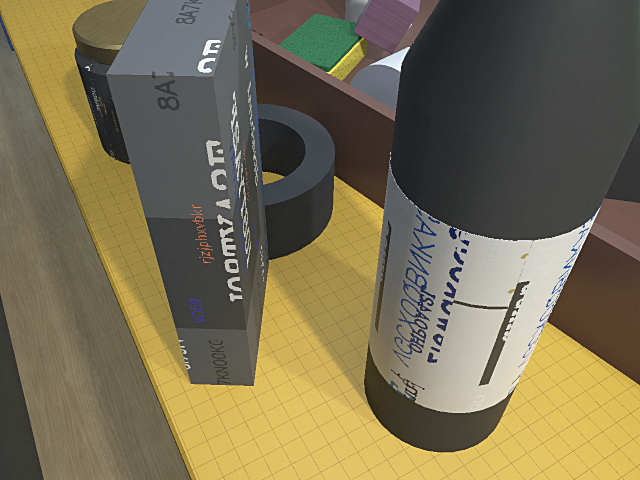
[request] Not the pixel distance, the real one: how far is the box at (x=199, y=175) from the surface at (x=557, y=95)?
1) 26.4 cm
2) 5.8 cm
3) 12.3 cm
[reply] 3)
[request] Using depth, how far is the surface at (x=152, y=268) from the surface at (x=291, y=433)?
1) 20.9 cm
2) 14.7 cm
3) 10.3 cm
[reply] 2)
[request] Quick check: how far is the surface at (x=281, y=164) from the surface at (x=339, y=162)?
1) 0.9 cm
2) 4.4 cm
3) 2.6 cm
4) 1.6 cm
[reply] 2)
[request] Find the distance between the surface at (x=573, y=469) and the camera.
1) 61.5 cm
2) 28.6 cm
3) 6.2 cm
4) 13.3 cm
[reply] 2)
